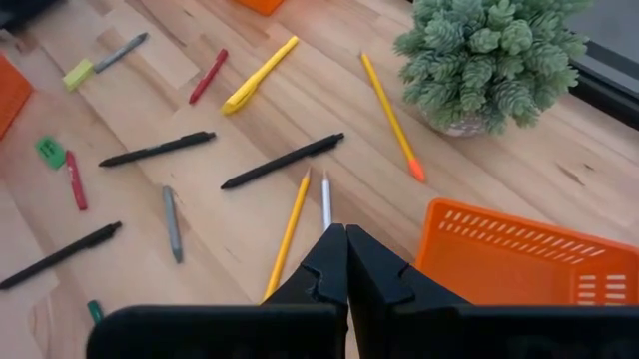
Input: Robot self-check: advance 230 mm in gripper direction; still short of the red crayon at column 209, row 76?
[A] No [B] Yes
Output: B
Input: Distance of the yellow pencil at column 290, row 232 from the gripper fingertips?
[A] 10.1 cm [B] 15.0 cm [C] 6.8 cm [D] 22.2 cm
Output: D
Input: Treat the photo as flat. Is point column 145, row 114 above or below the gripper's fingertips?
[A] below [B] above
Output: B
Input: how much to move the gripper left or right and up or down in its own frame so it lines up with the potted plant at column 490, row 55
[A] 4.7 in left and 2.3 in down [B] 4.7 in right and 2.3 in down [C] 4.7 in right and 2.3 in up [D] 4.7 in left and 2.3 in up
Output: C
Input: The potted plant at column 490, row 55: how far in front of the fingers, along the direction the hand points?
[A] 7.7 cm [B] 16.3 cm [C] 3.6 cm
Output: B
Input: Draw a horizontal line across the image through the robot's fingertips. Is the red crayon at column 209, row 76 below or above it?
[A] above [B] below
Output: A
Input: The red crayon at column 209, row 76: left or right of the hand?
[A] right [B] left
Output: B
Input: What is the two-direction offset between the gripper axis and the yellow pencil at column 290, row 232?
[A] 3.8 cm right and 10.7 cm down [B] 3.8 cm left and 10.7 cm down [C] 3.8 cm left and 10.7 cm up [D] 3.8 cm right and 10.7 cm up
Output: B
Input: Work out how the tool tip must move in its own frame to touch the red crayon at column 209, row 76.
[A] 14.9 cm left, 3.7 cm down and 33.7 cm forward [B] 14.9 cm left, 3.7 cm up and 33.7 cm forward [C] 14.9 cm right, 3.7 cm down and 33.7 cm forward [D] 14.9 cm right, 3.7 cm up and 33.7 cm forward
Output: B
